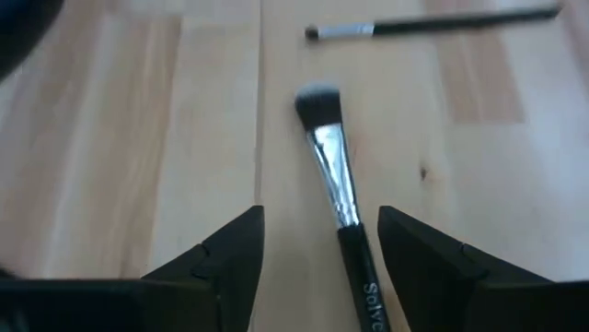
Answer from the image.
### From where the camera sits, does the spot at <520, 223> lie nearer than the spot at <132, 14>?
yes

### Please report the distance between the lens and the silver ferrule at pixel <333, 175>. Use a full sentence.
The silver ferrule at pixel <333, 175> sits 13 cm from the camera.

### Is the distance from the camera to the spot at <499, 46> smaller than the distance from the camera to the spot at <86, 206>?
no

### Distance of the spot at <493, 156> from camera < 20 cm?
yes

### The spot at <227, 99> — depth? Use a full sentence.
The range from the camera to the spot at <227, 99> is 15 cm.

